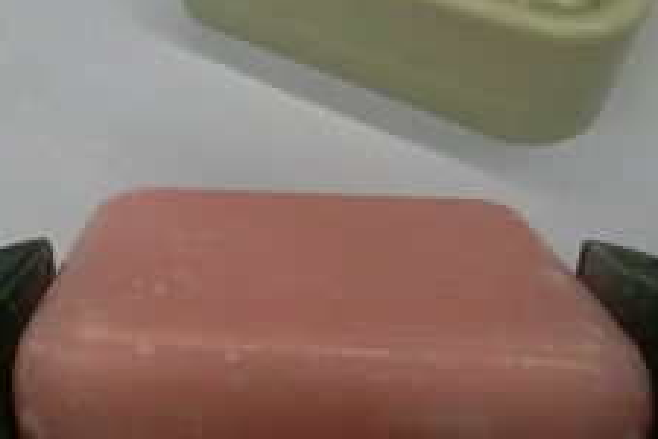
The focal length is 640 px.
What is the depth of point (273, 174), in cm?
15.8
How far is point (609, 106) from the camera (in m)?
0.162
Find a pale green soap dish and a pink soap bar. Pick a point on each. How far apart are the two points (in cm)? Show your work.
Pale green soap dish: at (469, 4), depth ≈ 13.8 cm
Pink soap bar: at (299, 352), depth ≈ 6.9 cm
Difference in the image plane ≈ 7.7 cm
Depth difference = 13.8 − 6.9 = 6.9 cm
Total distance = √(difference in the image plane² + depth difference²) = √(7.7² + 6.9²) = 10.3 cm
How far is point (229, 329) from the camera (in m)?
0.071
